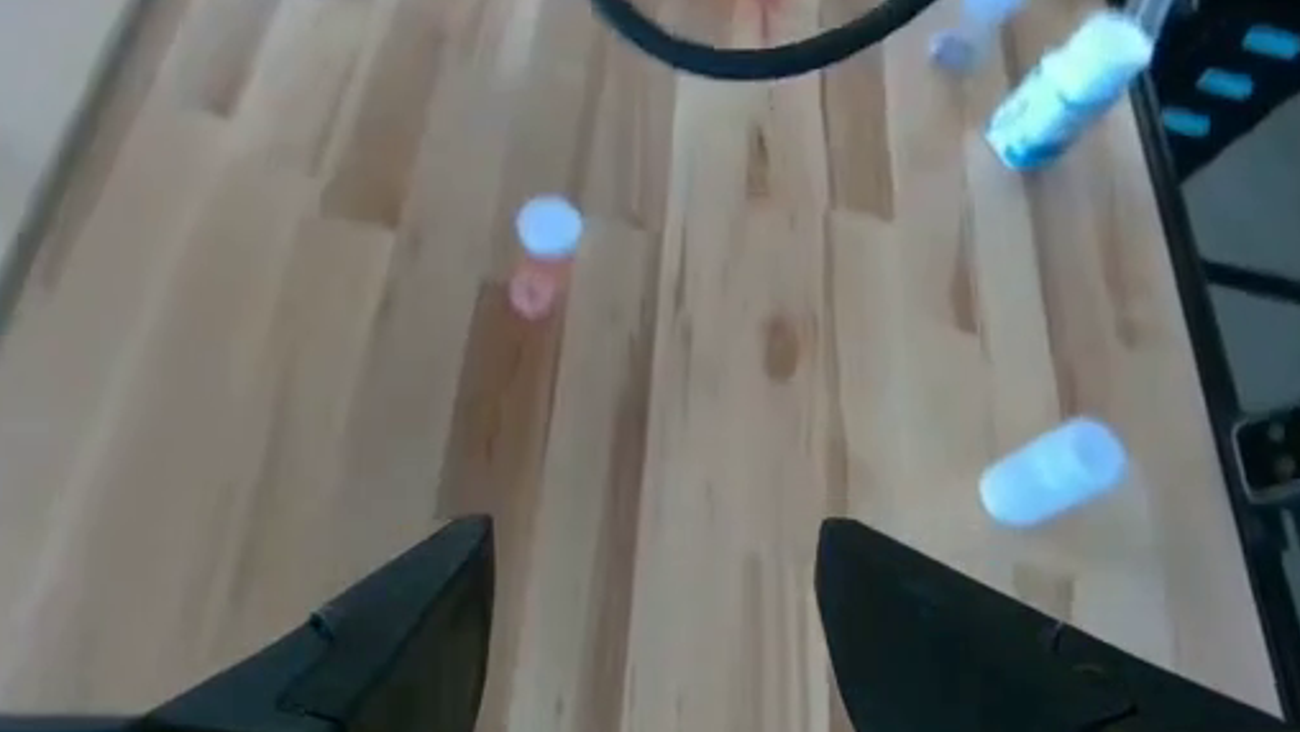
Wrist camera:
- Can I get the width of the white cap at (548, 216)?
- 1.0 in
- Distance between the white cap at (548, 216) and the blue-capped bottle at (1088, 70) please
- 12.5 in
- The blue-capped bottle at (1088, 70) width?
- 1.8 in
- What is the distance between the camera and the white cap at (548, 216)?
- 13.6 in
